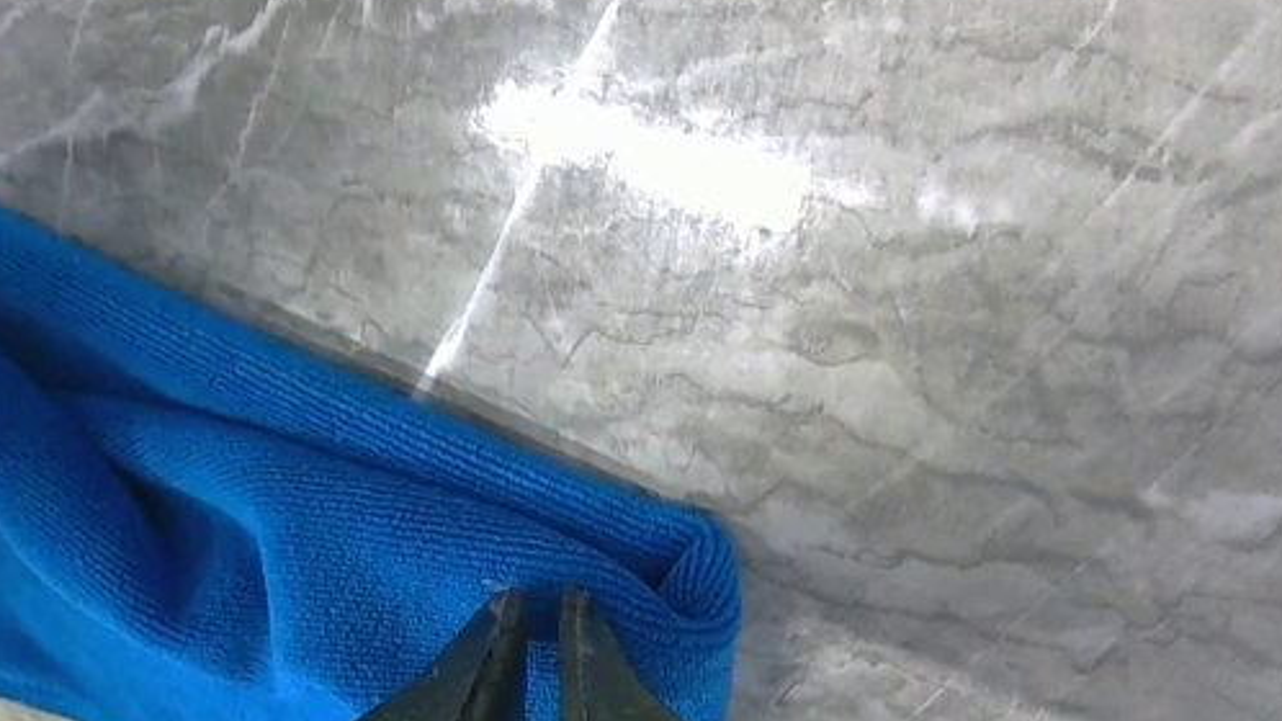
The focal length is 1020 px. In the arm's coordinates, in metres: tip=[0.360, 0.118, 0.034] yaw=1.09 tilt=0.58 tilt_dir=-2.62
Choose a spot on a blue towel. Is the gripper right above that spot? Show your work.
Blue towel: pixel (111, 511)
Where the gripper would land: (553, 603)
Error right in the image ≈ -0.089 m
Error up in the image ≈ -0.007 m, ignoring height (the point only appears above the landing spot because of the viewpoint)
Image right, in the arm's axes = (cos(yaw), sin(yaw)) = (cos(1.09), sin(1.09)) = (0.462, 0.887)
Image up, in the arm's axes = (-sin(yaw), cos(yaw)) = (-0.887, 0.462)
Move = error right * image right + error up * image up = -0.089 * (0.462, 0.887) + (-0.007) * (-0.887, 0.462) = (-0.035, -0.082) m
Goal = tip + move = (0.360, 0.118) + (-0.035, -0.082) = (0.325, 0.036) m
Length of the move = sqrt((-0.035)^2 + (-0.082)^2) = 0.089 m
Lined up (within 0.02 m)? 0.089 >= 0.02, so no
